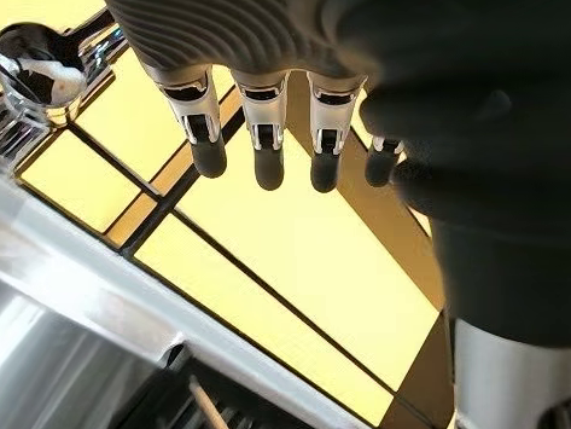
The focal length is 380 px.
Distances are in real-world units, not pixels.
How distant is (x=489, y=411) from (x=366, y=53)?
0.071 metres

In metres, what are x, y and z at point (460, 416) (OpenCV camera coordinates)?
(0.039, 0.045, 0.080)

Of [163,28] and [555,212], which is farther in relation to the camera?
[163,28]

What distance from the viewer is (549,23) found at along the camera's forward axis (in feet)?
0.150

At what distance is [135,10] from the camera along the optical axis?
79 millimetres

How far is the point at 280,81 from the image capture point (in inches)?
5.68

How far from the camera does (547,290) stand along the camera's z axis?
5.8cm

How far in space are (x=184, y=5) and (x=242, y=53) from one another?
0.014 meters

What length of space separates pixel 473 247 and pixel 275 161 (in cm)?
14.4

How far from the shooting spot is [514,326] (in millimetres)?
63

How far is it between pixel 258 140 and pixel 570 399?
0.505 feet

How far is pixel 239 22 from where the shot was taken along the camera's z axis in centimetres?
7.6

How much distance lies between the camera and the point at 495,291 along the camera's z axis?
0.205ft

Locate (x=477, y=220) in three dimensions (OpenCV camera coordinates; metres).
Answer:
(0.030, 0.001, 0.059)

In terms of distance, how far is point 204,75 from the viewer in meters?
0.117

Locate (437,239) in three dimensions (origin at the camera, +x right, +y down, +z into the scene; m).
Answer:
(0.028, 0.005, 0.069)

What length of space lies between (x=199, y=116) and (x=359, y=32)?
0.328ft

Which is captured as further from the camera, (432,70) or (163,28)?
(163,28)

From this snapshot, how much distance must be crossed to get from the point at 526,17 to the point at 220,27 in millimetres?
53

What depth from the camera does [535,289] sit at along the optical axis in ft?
0.193
